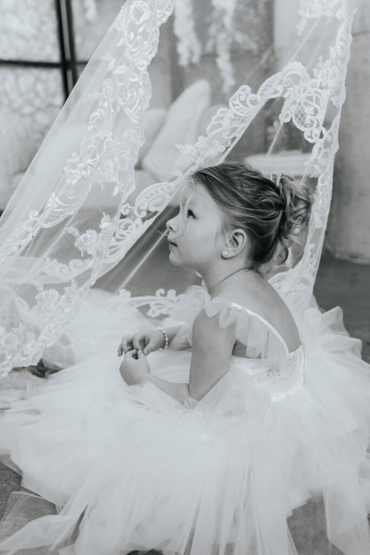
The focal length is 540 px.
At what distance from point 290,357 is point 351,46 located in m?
2.18

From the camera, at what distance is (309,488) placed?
1.09 metres

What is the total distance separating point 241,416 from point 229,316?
21 cm

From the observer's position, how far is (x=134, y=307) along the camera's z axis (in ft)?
5.58

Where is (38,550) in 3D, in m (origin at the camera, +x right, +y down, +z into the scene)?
(-0.27, 0.50, 1.00)

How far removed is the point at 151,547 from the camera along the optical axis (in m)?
1.01

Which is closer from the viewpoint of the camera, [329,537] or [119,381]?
[329,537]

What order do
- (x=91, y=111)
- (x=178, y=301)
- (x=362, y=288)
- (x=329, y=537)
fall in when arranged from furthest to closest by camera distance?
(x=362, y=288)
(x=178, y=301)
(x=91, y=111)
(x=329, y=537)

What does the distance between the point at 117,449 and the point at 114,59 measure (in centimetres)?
84

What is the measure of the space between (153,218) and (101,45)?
1.49 ft

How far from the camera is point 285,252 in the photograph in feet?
4.45

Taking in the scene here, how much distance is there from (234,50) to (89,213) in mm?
624

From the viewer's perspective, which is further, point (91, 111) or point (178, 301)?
point (178, 301)

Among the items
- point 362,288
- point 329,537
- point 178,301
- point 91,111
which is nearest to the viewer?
point 329,537

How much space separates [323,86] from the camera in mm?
1533

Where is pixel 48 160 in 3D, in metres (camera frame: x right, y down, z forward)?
(-0.31, -0.26, 1.23)

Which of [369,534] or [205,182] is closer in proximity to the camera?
[369,534]

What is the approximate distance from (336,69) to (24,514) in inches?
53.5

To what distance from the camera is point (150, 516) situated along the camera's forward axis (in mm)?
1019

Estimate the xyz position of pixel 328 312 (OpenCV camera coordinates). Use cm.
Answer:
(45, 11, 170)

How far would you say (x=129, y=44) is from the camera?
4.01ft

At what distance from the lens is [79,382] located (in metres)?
1.47

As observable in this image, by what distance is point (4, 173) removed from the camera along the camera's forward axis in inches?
125
